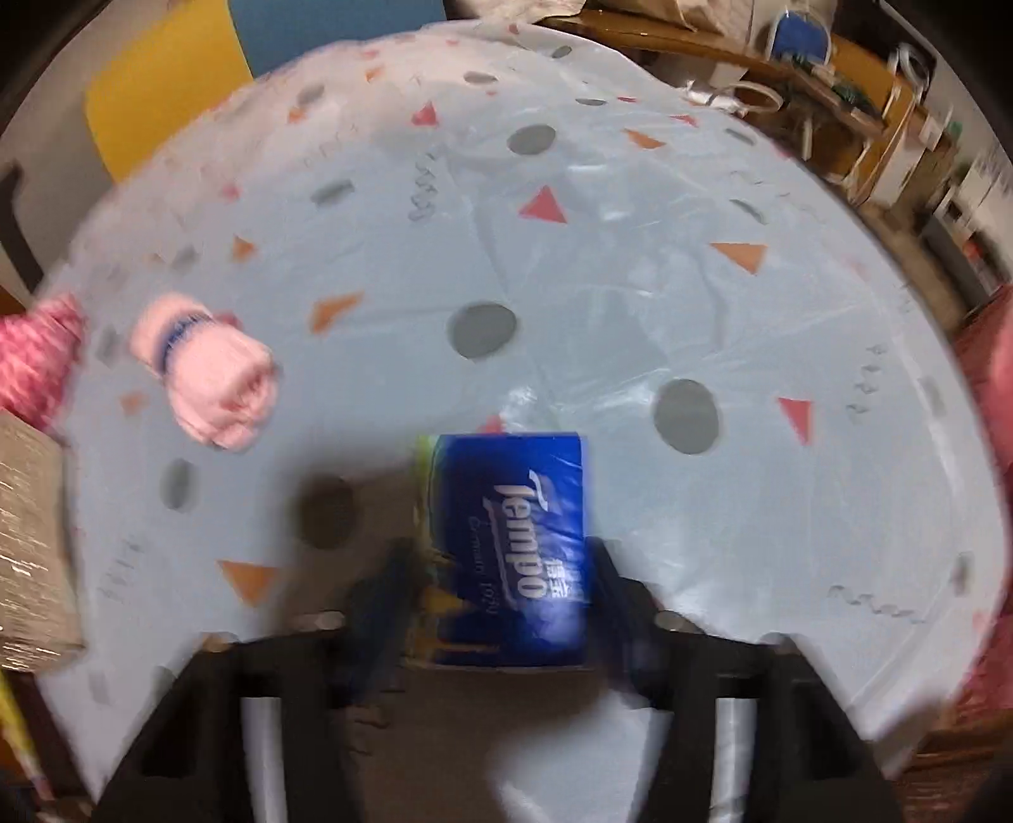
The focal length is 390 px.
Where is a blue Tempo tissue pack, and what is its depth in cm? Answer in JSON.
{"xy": [501, 504], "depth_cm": 10.2}
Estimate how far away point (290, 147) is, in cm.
22.4
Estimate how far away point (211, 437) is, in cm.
14.5
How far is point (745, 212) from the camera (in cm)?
17.8
